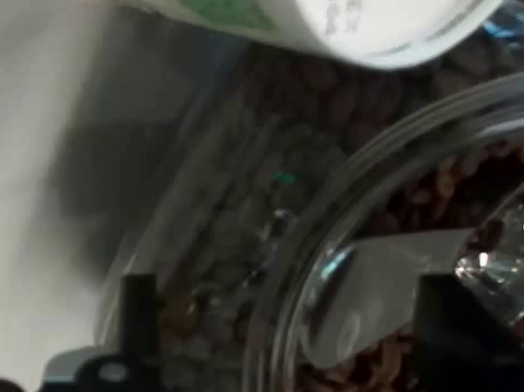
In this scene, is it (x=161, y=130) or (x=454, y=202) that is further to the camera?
(x=161, y=130)

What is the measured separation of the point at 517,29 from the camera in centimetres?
17.9

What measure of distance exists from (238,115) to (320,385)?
0.07 metres

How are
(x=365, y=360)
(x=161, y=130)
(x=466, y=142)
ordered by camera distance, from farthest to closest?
(x=161, y=130) → (x=365, y=360) → (x=466, y=142)

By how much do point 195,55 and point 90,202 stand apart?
0.06 meters

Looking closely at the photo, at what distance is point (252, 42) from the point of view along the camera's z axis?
0.21m

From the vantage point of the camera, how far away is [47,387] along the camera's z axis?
123 mm

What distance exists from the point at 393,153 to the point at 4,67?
116 millimetres

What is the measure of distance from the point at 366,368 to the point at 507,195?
0.06 metres

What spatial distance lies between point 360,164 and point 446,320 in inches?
1.33

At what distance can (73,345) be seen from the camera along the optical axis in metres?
0.28

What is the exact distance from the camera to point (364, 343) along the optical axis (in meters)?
0.20

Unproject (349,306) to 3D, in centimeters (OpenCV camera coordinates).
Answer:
(1.9, 2.5, 18.7)

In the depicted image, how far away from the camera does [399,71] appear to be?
0.586 feet

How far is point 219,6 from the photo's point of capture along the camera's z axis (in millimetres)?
146

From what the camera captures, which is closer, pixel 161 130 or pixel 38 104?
pixel 38 104

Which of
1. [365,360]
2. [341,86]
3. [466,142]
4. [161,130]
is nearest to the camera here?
[466,142]

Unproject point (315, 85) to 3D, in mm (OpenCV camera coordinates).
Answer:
(11, -25, 189)

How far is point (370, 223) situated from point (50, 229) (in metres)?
0.12

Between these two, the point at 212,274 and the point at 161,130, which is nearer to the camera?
the point at 212,274

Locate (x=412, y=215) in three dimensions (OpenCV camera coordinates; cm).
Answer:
(3.3, 0.5, 19.3)

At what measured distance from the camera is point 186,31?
254 mm

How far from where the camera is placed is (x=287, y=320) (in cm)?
16.4
